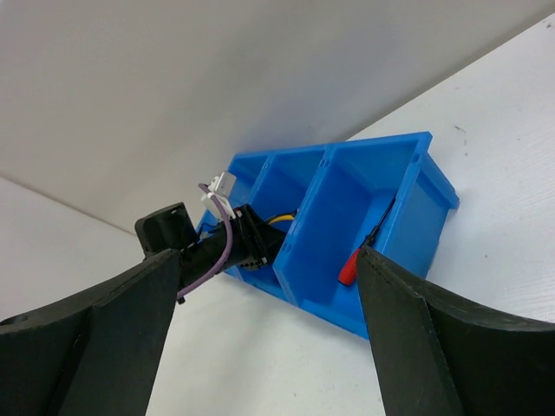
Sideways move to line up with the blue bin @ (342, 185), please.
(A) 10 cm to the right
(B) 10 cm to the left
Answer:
A
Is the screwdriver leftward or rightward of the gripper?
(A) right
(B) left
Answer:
A
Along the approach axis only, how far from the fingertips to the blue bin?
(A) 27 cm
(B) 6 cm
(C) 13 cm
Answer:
A
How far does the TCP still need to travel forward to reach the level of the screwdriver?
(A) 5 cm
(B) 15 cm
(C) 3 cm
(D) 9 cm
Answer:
B
